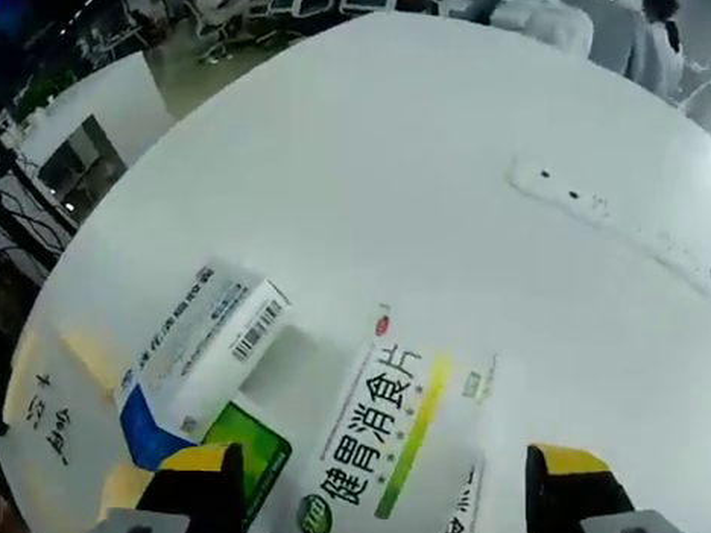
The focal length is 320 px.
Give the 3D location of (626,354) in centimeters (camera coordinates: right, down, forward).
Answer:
(19.8, 5.8, 16.8)

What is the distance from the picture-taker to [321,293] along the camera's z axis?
216 millimetres

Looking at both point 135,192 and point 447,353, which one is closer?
point 447,353

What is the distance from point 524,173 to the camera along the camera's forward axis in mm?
270

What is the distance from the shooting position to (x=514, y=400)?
16.5 centimetres

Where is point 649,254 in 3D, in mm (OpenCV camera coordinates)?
(276, -23, 213)

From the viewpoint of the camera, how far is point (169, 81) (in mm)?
2721

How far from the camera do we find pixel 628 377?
15.9 cm

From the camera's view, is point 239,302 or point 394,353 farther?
point 239,302

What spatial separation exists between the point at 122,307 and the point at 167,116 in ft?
5.81

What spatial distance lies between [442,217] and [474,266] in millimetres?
49

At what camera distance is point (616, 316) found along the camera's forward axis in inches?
7.28

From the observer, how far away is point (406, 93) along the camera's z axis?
1.197ft

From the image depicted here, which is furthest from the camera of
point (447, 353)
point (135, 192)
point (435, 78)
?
point (435, 78)

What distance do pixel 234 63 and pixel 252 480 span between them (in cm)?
354.5

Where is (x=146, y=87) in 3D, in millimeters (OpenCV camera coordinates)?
(-1122, -994, 1263)

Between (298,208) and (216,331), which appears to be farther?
(298,208)

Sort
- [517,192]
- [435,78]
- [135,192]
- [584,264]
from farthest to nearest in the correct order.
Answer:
[435,78] → [135,192] → [517,192] → [584,264]

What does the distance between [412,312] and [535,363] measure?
88 millimetres

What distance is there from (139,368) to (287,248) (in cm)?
13.7

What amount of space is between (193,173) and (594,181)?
428 millimetres

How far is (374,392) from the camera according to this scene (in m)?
0.12

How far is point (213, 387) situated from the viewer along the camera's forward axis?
0.484 feet
